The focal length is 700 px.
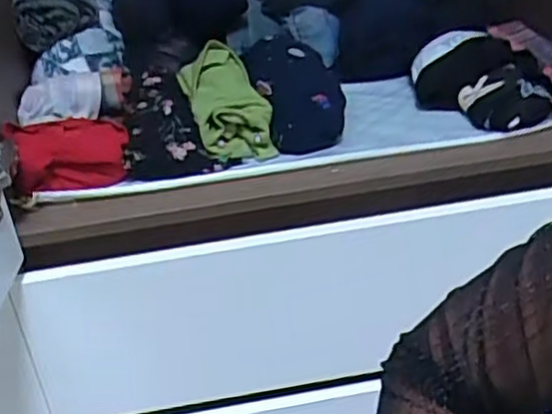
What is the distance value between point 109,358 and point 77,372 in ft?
0.14

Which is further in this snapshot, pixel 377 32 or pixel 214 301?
pixel 377 32

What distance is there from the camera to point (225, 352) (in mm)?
904

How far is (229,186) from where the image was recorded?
2.686 ft

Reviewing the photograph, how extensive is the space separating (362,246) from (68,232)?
0.35 meters

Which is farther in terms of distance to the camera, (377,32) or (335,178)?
(377,32)

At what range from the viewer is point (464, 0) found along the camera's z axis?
1062 mm

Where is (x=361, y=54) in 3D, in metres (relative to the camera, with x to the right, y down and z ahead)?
(0.126, -0.225, 1.047)

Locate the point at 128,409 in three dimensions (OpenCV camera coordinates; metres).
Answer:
(-0.194, 0.266, 0.908)

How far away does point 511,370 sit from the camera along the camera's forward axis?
30.7 centimetres

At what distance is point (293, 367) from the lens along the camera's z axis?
0.93 metres

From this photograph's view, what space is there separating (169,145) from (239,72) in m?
0.17

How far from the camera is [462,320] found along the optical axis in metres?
0.34

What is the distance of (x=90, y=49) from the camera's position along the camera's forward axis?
983 millimetres

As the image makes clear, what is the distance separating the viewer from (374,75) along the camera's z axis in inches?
41.31

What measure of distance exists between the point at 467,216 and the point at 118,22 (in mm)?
576

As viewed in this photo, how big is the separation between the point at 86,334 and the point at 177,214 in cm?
19.5

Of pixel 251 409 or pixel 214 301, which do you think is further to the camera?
pixel 251 409

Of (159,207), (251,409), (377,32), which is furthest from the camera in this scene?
(377,32)

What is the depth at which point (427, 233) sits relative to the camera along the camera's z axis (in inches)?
33.65

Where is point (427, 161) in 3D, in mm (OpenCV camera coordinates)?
(179, -54, 846)

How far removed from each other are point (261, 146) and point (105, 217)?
0.21 metres

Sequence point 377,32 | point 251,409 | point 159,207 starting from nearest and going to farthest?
point 159,207, point 251,409, point 377,32
